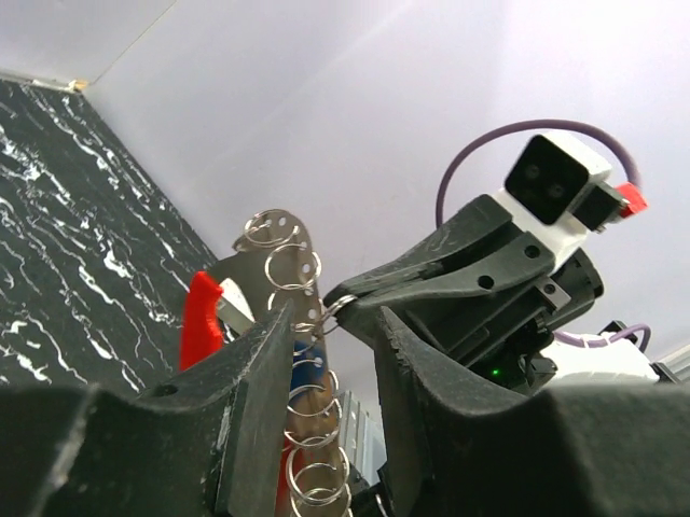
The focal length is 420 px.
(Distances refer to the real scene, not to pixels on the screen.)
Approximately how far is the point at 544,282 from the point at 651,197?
0.624m

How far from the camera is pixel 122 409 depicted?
40 millimetres

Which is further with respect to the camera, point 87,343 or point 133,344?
point 133,344

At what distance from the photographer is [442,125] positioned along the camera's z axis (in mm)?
699

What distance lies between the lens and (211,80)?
725 millimetres

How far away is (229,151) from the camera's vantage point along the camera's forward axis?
0.749 meters

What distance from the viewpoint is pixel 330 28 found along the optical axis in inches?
26.92

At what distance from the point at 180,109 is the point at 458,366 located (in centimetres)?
77.6

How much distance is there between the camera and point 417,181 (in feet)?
2.386

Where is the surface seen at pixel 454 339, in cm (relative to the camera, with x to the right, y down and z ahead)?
(6.1, 4.1, 22.1)

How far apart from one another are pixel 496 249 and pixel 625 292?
0.649 metres

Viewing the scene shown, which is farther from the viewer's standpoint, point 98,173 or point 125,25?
point 125,25

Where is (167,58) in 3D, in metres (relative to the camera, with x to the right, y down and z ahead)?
(-0.295, -0.352, 0.727)

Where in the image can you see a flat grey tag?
[250,282]

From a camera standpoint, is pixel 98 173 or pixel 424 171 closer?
pixel 98 173

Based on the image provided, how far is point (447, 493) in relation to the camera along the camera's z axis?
0.059 metres

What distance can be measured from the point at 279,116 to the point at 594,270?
577 millimetres

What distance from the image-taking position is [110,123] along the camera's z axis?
0.731 m
